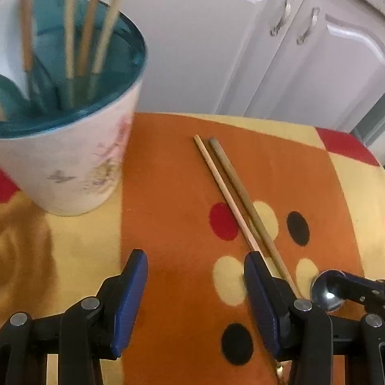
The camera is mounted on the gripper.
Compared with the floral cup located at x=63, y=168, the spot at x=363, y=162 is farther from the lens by 204 millimeters.
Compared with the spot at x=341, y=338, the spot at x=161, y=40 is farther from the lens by 396 millimeters.
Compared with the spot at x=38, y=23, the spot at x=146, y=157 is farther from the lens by 111 millimeters.
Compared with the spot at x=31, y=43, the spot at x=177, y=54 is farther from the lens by 370 millimeters.
